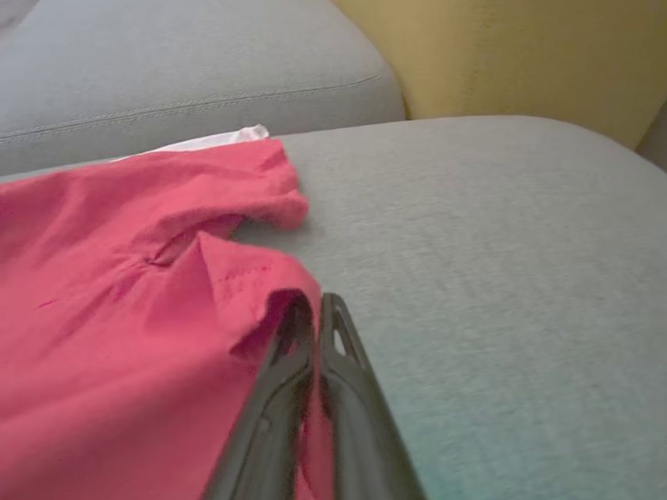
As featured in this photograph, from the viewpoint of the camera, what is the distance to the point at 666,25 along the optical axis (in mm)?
417

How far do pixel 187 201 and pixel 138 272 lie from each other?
0.171ft

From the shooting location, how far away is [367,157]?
282 mm

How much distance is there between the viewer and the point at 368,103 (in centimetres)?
49.0

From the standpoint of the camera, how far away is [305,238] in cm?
21.1

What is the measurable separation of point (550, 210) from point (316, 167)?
0.485 ft

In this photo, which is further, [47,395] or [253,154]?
[253,154]

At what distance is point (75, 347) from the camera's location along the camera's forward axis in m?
0.14

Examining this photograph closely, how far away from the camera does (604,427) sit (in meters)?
0.15

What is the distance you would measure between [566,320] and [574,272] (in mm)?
35

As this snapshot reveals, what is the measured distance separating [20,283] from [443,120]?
331mm

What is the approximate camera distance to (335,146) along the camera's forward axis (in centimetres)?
29.6

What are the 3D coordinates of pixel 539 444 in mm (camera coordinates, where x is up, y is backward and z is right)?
(-71, -139, 75)

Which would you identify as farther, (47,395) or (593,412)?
(593,412)

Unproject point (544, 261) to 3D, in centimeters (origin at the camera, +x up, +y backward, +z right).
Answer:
(-0.6, -20.7, 10.9)

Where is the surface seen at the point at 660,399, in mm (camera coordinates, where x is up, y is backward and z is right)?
(-60, -155, 132)

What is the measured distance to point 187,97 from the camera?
0.43 metres

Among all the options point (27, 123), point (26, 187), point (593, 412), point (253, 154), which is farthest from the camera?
point (27, 123)

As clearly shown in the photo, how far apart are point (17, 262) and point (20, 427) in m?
0.09

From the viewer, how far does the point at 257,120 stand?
449mm

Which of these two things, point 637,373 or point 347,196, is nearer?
point 637,373

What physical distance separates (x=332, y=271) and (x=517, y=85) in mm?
363

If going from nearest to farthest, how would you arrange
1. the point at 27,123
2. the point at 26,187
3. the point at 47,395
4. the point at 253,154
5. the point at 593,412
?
the point at 47,395 < the point at 593,412 < the point at 26,187 < the point at 253,154 < the point at 27,123
